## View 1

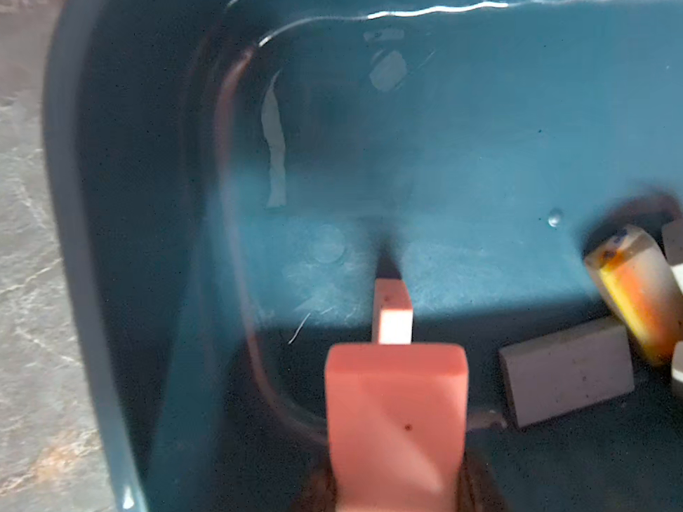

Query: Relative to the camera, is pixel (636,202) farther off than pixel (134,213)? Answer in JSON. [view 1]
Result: {"answer": true}
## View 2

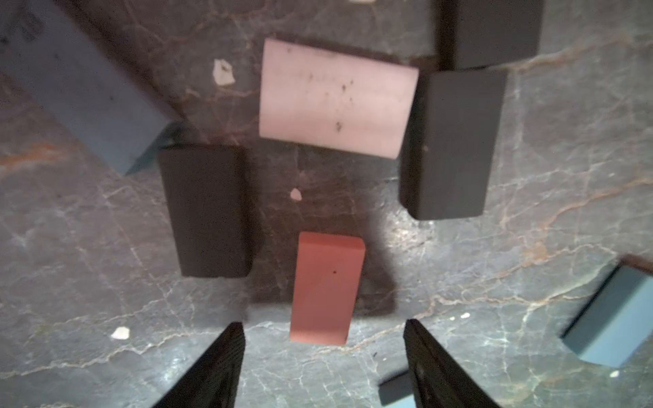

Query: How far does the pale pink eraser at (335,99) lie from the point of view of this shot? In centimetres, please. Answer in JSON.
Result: {"answer_cm": 6.7}
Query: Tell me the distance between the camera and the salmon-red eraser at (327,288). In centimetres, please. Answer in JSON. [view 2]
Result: {"answer_cm": 8.8}
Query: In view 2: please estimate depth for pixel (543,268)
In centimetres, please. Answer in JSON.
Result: {"answer_cm": 10.1}
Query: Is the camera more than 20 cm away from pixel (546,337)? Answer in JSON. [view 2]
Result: {"answer": false}
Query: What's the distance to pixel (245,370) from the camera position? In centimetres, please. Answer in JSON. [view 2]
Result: {"answer_cm": 11.4}
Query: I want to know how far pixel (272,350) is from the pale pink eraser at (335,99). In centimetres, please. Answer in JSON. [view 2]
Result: {"answer_cm": 10.8}
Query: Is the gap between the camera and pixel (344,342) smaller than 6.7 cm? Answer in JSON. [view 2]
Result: {"answer": false}
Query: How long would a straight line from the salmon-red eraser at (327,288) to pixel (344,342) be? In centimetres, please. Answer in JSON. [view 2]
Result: {"answer_cm": 2.8}
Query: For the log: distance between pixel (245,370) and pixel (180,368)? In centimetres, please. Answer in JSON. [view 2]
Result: {"answer_cm": 3.2}
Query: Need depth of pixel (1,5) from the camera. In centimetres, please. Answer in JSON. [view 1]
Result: {"answer_cm": 13.9}
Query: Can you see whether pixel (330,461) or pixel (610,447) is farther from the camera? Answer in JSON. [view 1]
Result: {"answer": "pixel (610,447)"}
